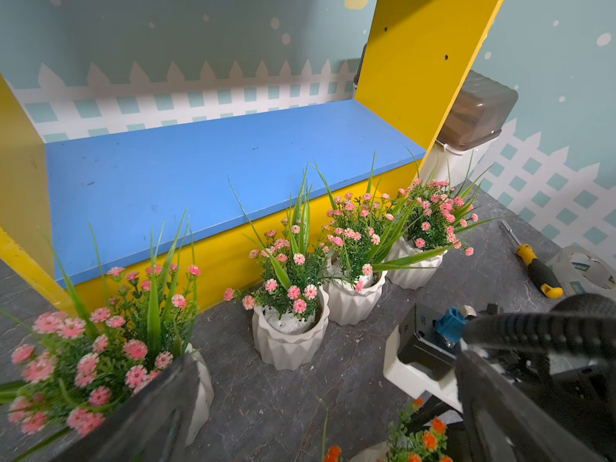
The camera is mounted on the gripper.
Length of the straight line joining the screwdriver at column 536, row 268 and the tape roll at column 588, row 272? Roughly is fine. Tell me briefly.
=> Best guess: 10 centimeters.
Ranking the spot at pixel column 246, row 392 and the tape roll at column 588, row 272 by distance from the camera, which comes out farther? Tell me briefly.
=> The tape roll at column 588, row 272 is the more distant one.
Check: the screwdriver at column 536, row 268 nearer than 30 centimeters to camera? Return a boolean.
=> false
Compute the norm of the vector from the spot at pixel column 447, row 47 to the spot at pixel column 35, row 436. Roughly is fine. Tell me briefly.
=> ~63 centimeters
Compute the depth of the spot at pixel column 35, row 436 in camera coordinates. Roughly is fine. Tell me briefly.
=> About 27 centimeters from the camera.
